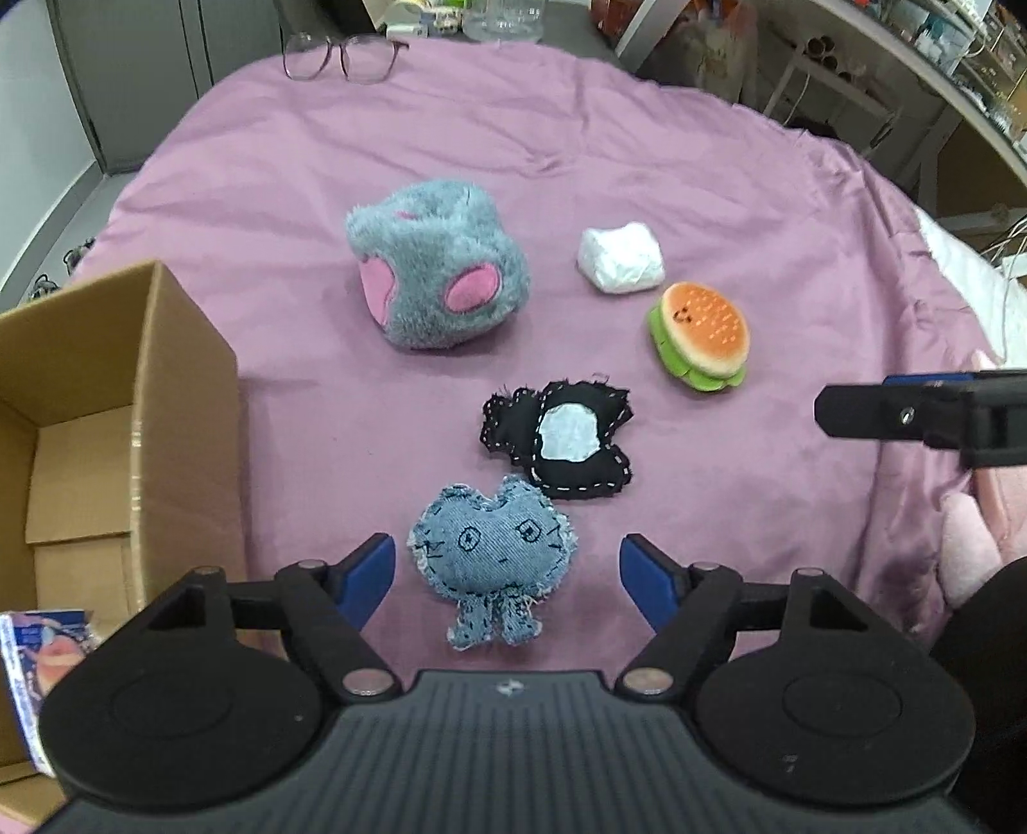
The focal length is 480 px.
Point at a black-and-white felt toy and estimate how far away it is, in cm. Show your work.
Pixel: (564, 439)
Endpoints: (481, 439), (611, 439)
Apparent size = 611 - 481 = 130 px
Real size ≈ 5.8 cm
Distance = focal length × real size / apparent size = 480 × 5.8 / 130 = 21.4 cm
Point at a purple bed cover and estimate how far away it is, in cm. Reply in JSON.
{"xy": [642, 166], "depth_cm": 33.2}
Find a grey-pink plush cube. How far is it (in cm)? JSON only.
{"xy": [440, 280], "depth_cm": 19.3}
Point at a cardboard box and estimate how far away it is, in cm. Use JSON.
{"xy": [122, 410], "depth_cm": 19.3}
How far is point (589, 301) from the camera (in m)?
0.260
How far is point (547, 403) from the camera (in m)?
0.217
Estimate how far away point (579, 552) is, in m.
0.200
